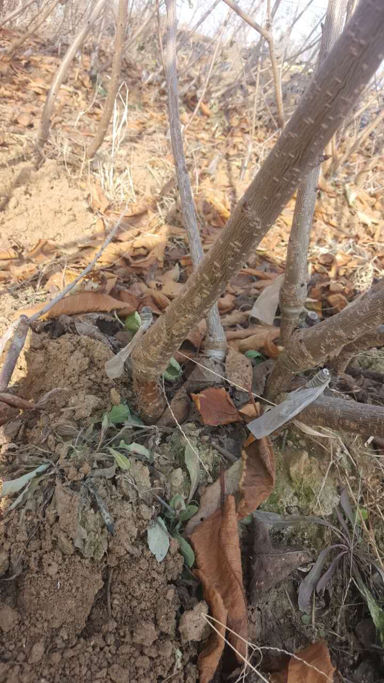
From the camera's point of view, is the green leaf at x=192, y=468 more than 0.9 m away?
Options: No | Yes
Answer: No
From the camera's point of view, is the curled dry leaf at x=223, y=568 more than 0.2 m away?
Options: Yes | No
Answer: Yes
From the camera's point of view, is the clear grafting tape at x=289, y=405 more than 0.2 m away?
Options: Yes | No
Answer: Yes
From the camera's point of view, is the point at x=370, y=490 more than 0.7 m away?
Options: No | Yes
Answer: No
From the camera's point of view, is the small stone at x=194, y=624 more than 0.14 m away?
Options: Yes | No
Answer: Yes
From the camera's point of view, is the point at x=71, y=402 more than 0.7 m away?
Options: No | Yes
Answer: No
